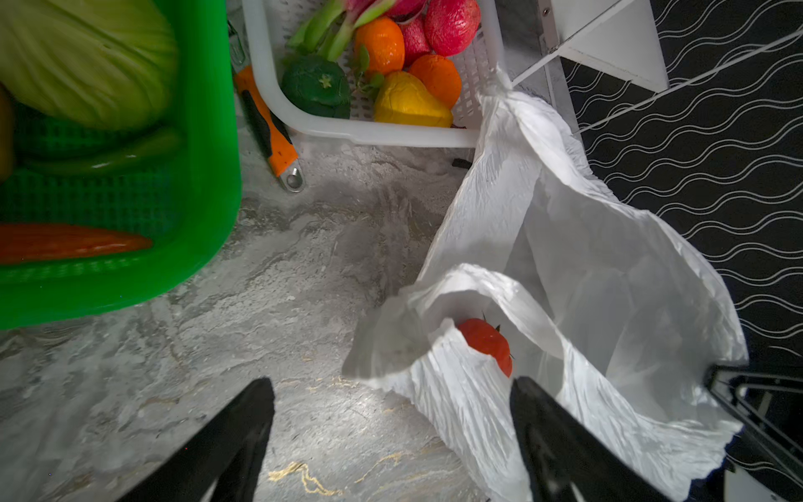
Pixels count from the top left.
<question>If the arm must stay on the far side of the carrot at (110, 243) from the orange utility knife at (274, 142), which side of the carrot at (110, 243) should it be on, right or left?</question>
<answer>Left</answer>
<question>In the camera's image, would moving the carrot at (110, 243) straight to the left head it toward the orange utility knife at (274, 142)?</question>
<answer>No</answer>
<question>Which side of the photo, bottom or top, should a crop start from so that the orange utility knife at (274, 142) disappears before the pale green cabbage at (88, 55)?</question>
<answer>Bottom</answer>
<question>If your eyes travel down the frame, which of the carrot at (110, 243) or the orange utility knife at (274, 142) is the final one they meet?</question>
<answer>The carrot</answer>
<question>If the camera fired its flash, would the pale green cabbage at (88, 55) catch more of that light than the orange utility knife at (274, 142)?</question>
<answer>Yes</answer>
